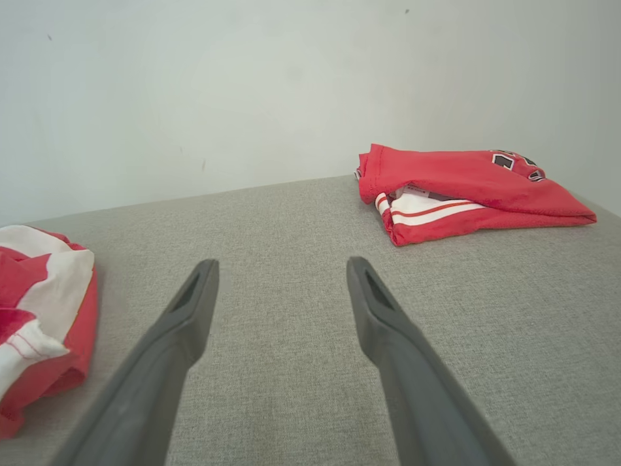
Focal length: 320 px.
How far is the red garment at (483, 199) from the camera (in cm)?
30.3
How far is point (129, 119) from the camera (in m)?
0.56
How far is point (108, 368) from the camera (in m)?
0.21
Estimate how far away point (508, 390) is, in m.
0.18
